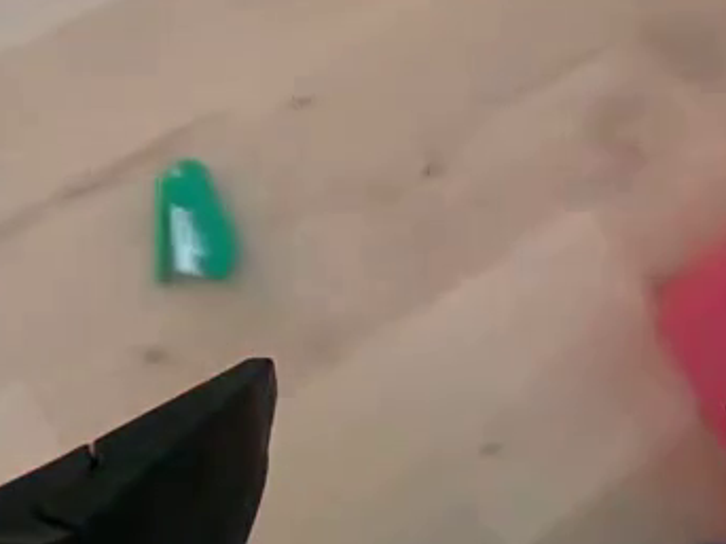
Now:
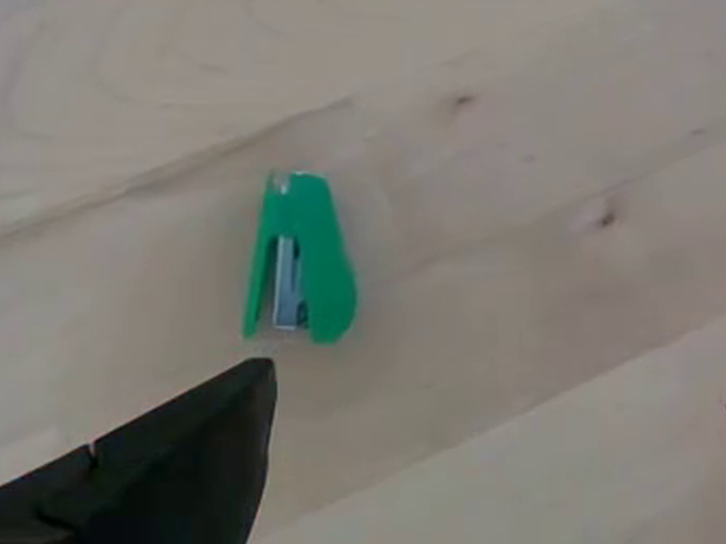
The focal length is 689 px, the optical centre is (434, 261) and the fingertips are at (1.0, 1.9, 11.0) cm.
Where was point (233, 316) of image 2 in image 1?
[146, 273]
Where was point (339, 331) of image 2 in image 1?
[230, 272]
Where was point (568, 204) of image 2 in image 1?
[396, 163]
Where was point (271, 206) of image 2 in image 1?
[166, 186]
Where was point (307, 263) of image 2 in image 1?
[197, 224]
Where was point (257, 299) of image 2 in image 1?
[161, 255]
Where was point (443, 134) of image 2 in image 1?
[291, 125]
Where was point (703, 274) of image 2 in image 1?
[515, 202]
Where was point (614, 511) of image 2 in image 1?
[480, 397]
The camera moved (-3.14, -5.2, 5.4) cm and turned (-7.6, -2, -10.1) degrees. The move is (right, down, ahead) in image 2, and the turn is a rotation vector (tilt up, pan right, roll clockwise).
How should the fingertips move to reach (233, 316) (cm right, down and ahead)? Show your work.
In image 1: (146, 273)
Lens distortion: small
Corrected for the turn = (146, 273) rotated by (7.6, 2, 10.1) degrees = (181, 134)
Shift in y = 134 - 316 = -182 px
Pixels from centre = 134 - 261 = -127 px
Depth = (focal length * move down - pixels from centre * move ahead) / shift = (689 * (-5.2) - (-127) * 5.4) / (-182) = (-3582.8 - (-685.8)) / (-182) = -2897 / (-182) = 15.9 cm
Right of the camera = (x - centre x) * depth / focal length = (233 - 434) * 15.9 / 689 = -4.6 cm
Down from the camera = (y - centre y) * depth / focal length = (316 - 261) * 15.9 / 689 = 1.3 cm
From the fingertips = (right, down, depth) - fingertips = (-4.6, 1.3, 15.9) - (1.0, 1.9, 11.0) = (-5.6, -0.6, 4.9) cm
Is that point where the fingertips would close? no
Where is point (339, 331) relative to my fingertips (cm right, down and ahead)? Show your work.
In image 1: (230, 272)
Lens distortion: small
Corrected for the turn = (230, 272) rotated by (7.6, 2, 10.1) degrees = (263, 147)
Shift in y = 147 - 331 = -184 px
Pixels from centre = 147 - 261 = -114 px
Depth = (focal length * move down - pixels from centre * move ahead) / shift = (689 * (-5.2) - (-114) * 5.4) / (-184) = (-3582.8 - (-615.6)) / (-184) = -2967.2 / (-184) = 16.1 cm
Right of the camera = (x - centre x) * depth / focal length = (339 - 434) * 16.1 / 689 = -2.2 cm
Down from the camera = (y - centre y) * depth / focal length = (331 - 261) * 16.1 / 689 = 1.6 cm
From the fingertips = (right, down, depth) - fingertips = (-2.2, 1.6, 16.1) - (1.0, 1.9, 11.0) = (-3.2, -0.3, 5.1) cm
Is that point where the fingertips would close? no
